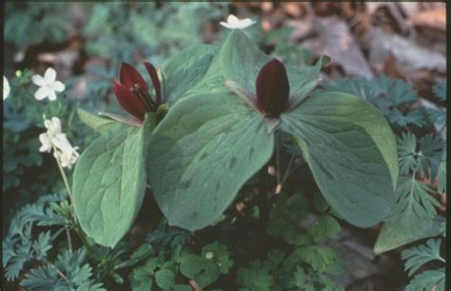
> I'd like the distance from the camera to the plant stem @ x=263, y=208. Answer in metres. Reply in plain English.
In this image, the depth of the plant stem @ x=263, y=208 is roughly 0.566 m.
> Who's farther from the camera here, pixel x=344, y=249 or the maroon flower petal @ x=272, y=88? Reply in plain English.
Of pixel x=344, y=249 and the maroon flower petal @ x=272, y=88, the more distant from the viewpoint is pixel x=344, y=249.
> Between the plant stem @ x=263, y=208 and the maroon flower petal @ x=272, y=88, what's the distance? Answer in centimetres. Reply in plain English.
Measured in 3D, the distance from the plant stem @ x=263, y=208 to the maroon flower petal @ x=272, y=88 is 10.8 cm.
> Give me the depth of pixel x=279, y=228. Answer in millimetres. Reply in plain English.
The distance between the lens and pixel x=279, y=228 is 535 mm.
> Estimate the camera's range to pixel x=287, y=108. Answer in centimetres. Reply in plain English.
Measured from the camera, pixel x=287, y=108 is 51.0 cm away.
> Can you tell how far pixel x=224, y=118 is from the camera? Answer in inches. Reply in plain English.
The depth of pixel x=224, y=118 is 19.5 in.
